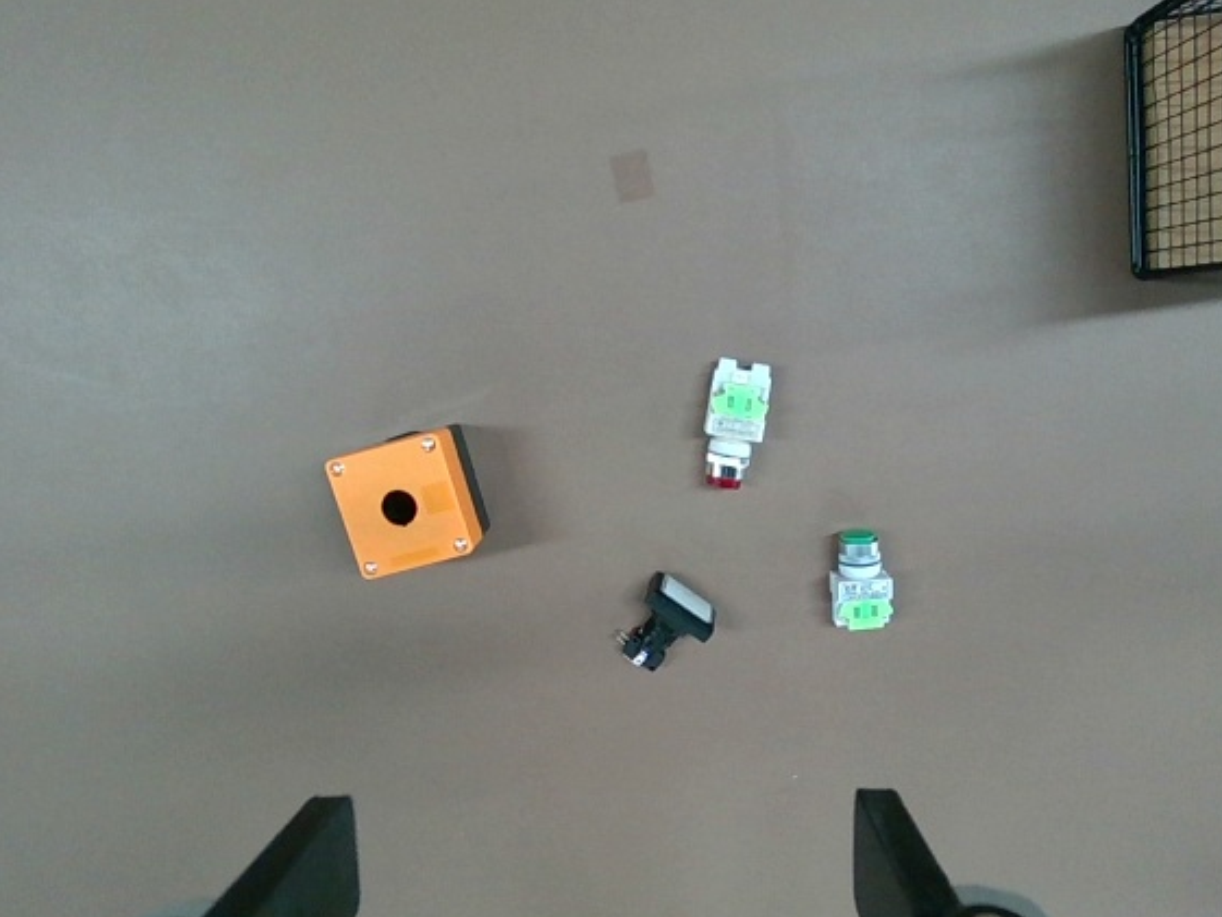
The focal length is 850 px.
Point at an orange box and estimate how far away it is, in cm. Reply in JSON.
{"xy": [408, 495], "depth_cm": 51.4}
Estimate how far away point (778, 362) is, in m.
0.56
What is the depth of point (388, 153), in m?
0.53
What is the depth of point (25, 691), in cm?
59.1
